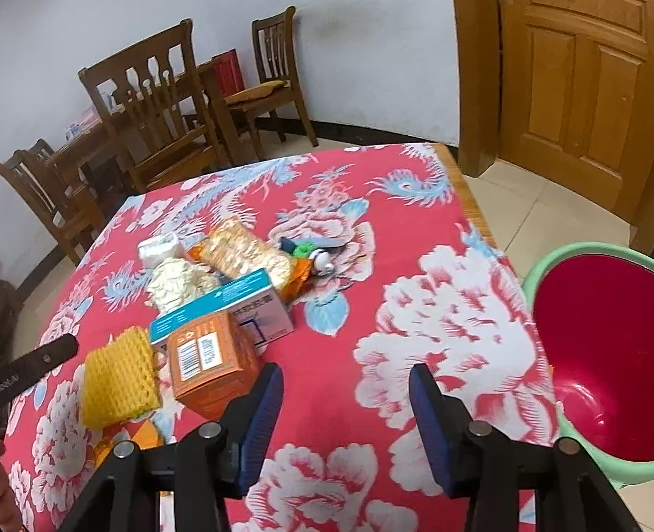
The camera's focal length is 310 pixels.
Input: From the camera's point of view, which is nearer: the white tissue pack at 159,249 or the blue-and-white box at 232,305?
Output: The blue-and-white box
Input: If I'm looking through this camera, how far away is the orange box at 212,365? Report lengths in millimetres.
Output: 145 millimetres
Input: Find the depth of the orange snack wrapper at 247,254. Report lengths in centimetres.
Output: 23.2 centimetres
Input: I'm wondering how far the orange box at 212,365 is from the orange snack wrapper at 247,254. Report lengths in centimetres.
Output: 10.5 centimetres
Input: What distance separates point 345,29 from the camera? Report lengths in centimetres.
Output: 122.6 centimetres
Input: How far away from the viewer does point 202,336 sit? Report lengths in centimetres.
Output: 15.9 centimetres
